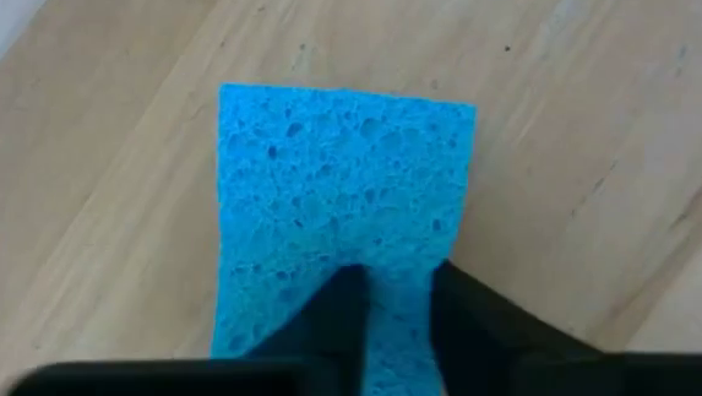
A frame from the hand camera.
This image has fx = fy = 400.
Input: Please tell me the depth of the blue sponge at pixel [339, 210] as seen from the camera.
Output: 90 mm
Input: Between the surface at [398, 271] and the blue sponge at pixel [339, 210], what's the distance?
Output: 19 mm
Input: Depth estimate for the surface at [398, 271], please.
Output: 90 mm
